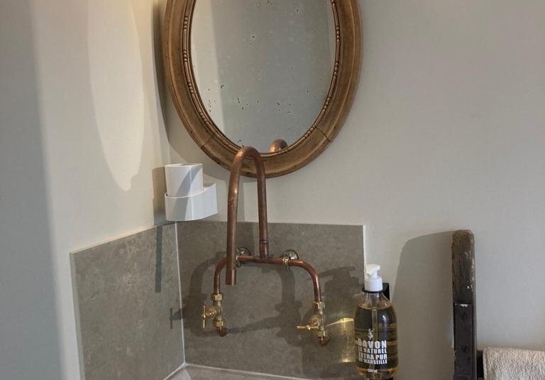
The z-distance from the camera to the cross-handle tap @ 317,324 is 1415 millimeters.
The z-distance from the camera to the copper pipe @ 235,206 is 1363 millimeters.
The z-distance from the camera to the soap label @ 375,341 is 1359 millimeters.
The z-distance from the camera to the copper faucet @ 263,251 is 1457 millimeters.
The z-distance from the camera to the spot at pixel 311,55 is 1435 millimeters.
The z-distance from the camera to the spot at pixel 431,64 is 1366 millimeters.
